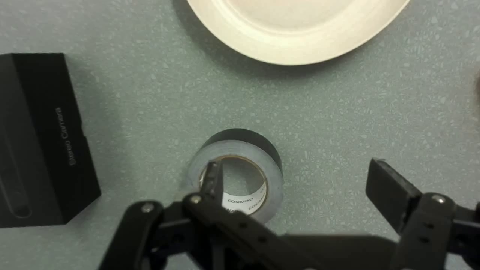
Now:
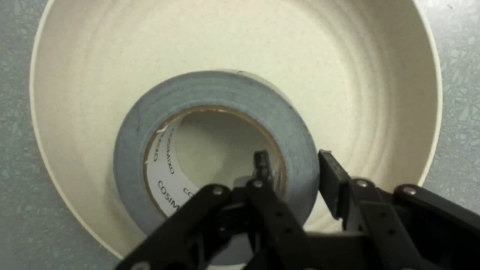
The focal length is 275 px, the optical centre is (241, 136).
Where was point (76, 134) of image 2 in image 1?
out of view
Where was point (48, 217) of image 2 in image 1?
[201, 84]
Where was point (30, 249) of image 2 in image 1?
[197, 116]
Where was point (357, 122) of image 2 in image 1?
out of view
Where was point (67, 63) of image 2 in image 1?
out of view
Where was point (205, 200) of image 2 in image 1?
on the gripper
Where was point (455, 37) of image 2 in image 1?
out of view
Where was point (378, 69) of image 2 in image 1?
out of view
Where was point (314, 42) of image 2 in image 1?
out of view
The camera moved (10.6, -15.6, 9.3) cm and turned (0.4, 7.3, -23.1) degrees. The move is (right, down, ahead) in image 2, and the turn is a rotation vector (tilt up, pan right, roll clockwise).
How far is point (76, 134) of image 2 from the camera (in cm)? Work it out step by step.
Same point in image 1: out of view, so can't triangulate
Depth by eye ≈ 20.1 cm
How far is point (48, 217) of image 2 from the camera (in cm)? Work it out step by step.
Same point in image 1: (201, 84)
Lens distortion: small
With the camera's turn undone = (201, 84) rotated by (-0.4, -7.3, 23.1) degrees = (189, 66)
Disparity in y = 66 - 217 = -151 px
Pixels from centre = 66 - 136 = -70 px
Depth = (focal length · move down - pixels from centre · move ahead) / disparity = (275 · (-15.6) - (-70) · 9.3) / (-151) = (-4290 - (-651)) / (-151) = -3639 / (-151) = 24.1 cm
